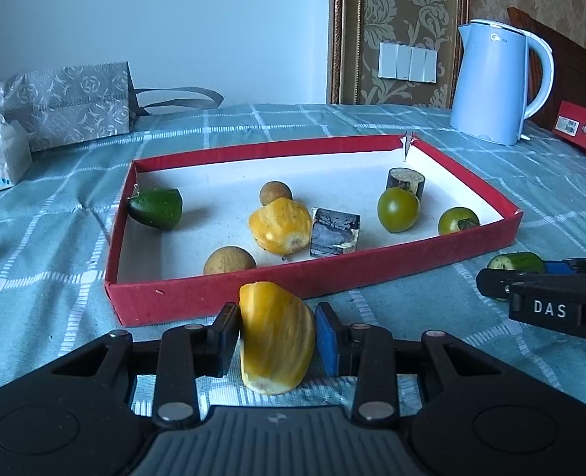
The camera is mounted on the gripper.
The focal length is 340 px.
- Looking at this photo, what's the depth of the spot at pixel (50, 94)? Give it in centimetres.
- 40.1 centimetres
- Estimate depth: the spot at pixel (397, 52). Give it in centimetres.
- 72.7 centimetres
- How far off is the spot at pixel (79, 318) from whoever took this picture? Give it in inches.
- 7.1 inches
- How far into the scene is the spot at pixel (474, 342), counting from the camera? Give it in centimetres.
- 17.9 centimetres
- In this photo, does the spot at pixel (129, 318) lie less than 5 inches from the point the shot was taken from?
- nope
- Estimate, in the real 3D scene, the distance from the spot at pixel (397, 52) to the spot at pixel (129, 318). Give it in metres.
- 0.824 metres
